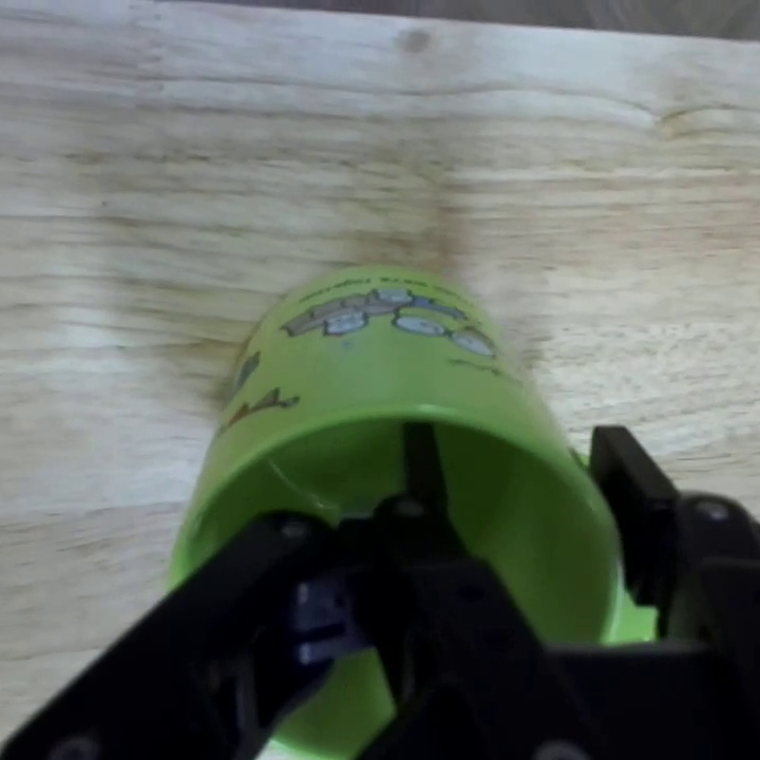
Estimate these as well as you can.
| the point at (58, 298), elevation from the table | 0.0 cm. |
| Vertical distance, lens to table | 21.4 cm. |
